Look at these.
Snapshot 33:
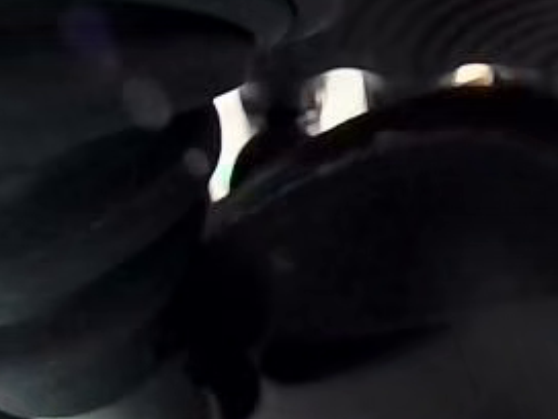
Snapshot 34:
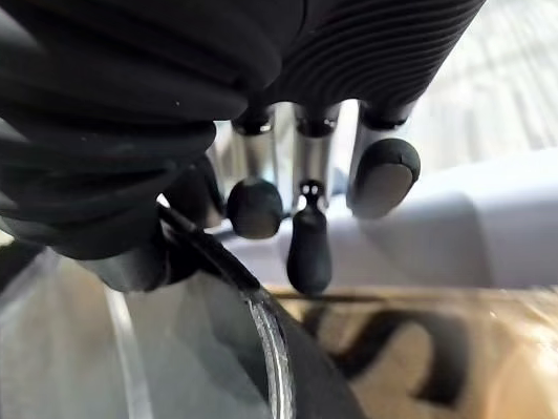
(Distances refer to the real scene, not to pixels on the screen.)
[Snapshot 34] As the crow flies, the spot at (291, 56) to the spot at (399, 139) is 4.8 cm.
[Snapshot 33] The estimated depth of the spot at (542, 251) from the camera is 9.3 cm.
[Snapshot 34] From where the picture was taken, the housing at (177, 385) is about 13.5 cm away.
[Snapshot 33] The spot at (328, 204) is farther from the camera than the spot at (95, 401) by 2.5 cm.
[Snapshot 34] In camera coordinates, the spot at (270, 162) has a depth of 12.0 cm.
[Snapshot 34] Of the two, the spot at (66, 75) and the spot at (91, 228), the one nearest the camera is the spot at (66, 75).
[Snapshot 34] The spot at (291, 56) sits 7.4 cm from the camera.
